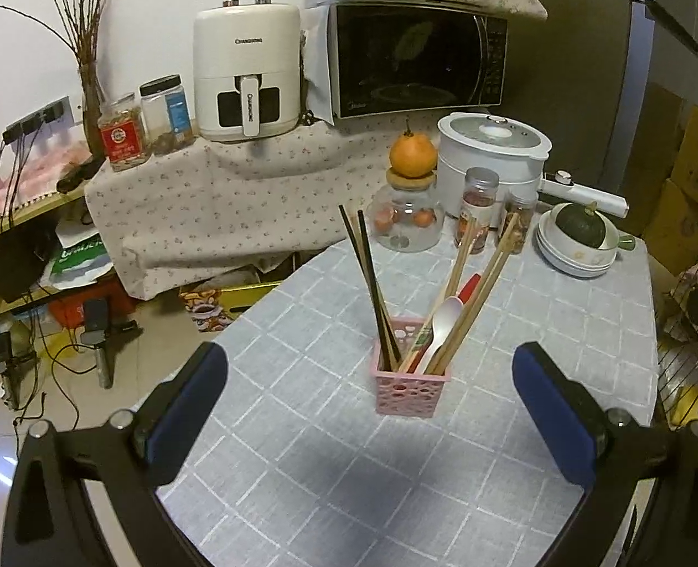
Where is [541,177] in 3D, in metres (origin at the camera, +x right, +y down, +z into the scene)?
(0.381, -0.204, 0.574)

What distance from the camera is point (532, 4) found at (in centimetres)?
50.3

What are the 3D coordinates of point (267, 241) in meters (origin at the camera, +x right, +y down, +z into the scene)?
(-0.186, -0.093, 0.750)

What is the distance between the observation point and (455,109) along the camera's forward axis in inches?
28.33

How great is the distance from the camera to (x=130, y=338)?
0.783 metres

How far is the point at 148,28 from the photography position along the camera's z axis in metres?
0.562

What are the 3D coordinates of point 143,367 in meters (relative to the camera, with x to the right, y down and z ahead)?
(-0.514, 0.222, 0.724)

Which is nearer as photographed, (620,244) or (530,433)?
(530,433)

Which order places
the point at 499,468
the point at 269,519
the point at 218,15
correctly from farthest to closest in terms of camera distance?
the point at 218,15
the point at 499,468
the point at 269,519

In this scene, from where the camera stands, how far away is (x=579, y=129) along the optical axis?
2.269 ft

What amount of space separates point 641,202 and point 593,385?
82.5 cm

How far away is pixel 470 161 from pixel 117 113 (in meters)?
0.694

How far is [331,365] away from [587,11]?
3.243 feet

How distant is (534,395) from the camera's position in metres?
0.091

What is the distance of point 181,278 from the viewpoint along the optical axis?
2.382 ft

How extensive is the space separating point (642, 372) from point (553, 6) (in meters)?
0.919

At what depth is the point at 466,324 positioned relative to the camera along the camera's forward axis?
304mm

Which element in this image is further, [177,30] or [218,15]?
[177,30]

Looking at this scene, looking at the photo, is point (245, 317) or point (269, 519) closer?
point (269, 519)

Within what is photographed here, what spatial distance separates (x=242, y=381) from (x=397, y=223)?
0.358 meters

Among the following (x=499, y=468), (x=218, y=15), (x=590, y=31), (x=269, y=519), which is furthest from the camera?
(x=590, y=31)

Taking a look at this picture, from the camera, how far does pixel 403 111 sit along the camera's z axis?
680mm

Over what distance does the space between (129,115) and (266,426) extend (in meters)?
0.613
